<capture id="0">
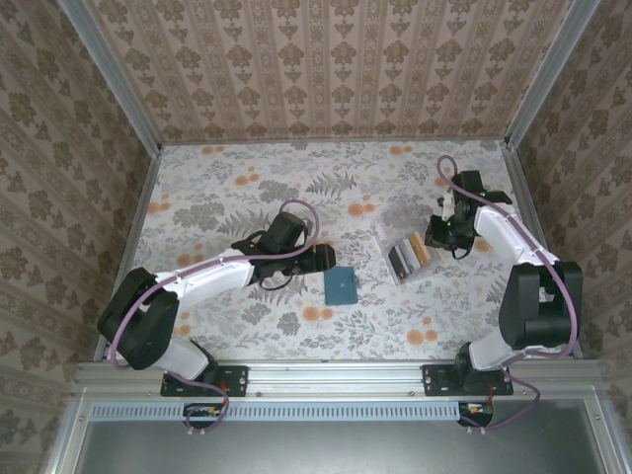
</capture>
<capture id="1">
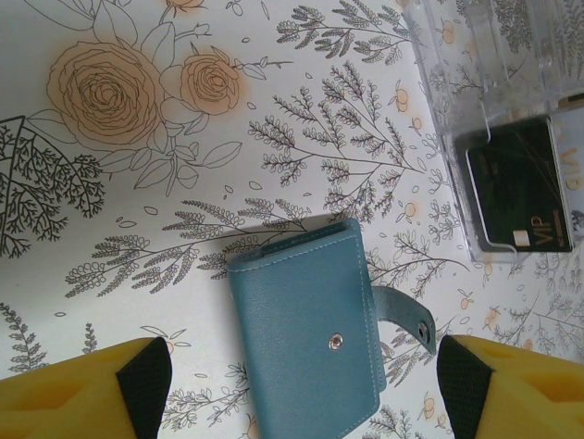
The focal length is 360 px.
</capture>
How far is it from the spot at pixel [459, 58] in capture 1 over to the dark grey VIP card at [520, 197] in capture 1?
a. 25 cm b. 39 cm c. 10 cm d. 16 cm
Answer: c
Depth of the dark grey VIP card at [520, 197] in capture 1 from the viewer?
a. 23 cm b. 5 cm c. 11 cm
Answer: a
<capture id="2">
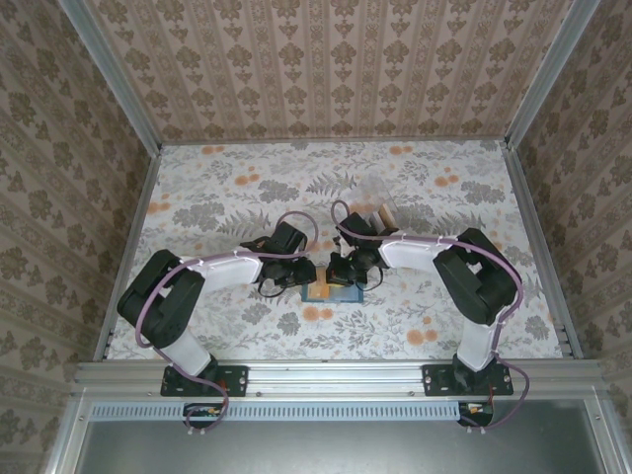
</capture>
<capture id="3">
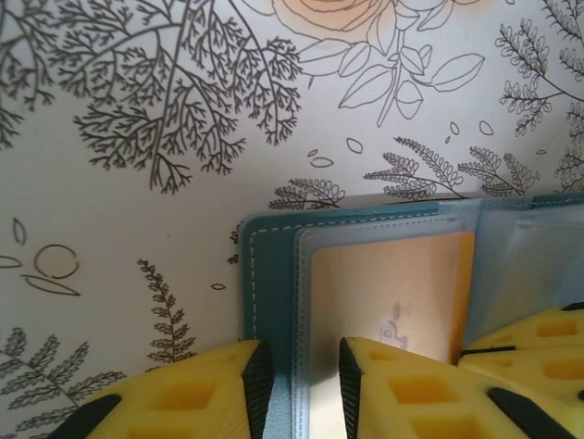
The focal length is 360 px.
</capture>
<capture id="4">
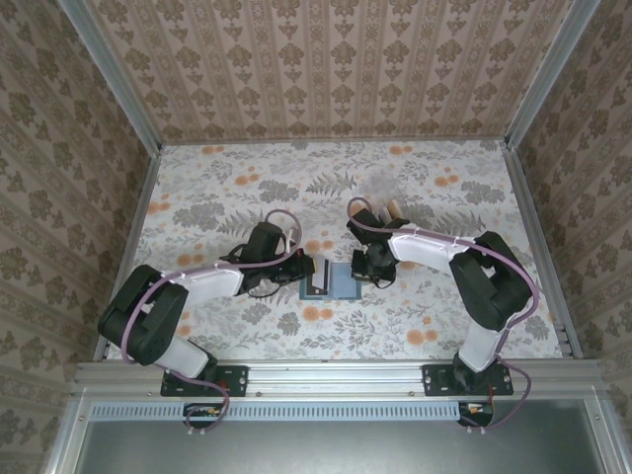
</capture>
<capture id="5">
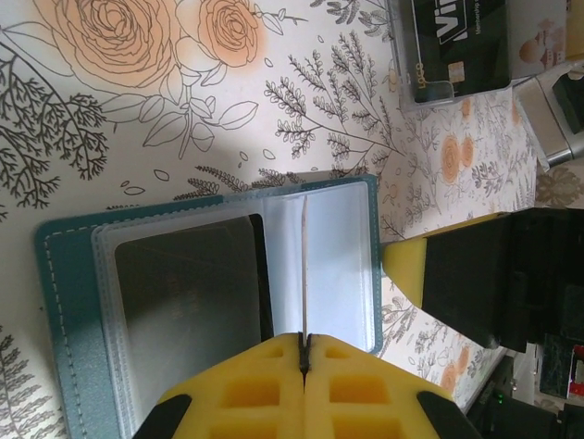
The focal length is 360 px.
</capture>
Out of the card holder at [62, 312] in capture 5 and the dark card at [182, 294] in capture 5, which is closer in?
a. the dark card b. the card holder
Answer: b
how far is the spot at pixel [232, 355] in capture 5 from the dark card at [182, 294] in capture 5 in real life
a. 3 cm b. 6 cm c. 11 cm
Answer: a
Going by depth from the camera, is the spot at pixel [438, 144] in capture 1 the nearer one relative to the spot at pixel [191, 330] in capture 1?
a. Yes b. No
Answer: b
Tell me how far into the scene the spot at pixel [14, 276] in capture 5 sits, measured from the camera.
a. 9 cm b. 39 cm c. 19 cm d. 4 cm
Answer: a
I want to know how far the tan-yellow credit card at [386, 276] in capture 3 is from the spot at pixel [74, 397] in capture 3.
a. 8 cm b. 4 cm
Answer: a
